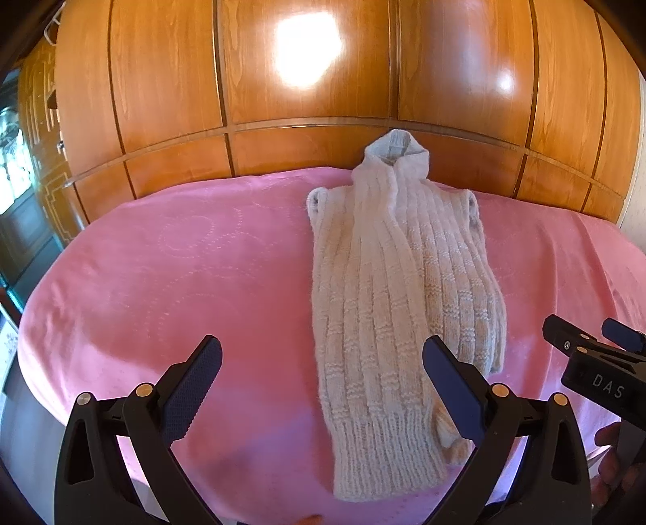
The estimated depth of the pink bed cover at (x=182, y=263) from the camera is 318 millimeters.
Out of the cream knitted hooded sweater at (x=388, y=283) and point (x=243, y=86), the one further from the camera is point (x=243, y=86).
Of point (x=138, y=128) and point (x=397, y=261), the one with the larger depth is point (x=138, y=128).
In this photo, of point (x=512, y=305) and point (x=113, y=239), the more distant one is point (x=113, y=239).
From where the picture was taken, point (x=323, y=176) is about 499 millimeters away.
